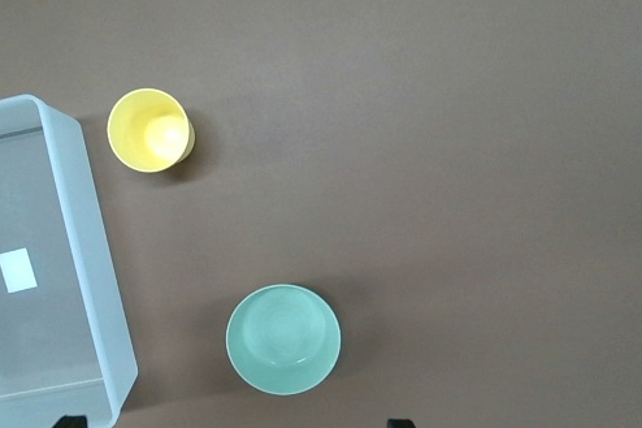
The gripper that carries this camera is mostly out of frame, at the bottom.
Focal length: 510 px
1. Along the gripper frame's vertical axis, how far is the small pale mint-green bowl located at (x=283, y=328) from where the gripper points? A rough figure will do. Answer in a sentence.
Move the gripper 79 mm down.
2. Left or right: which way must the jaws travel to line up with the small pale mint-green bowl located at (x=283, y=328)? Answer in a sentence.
The answer is right.
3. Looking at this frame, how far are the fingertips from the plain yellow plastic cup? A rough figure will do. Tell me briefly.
Around 435 mm to the plain yellow plastic cup.
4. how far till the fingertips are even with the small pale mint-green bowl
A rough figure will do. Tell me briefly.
Estimated 404 mm.
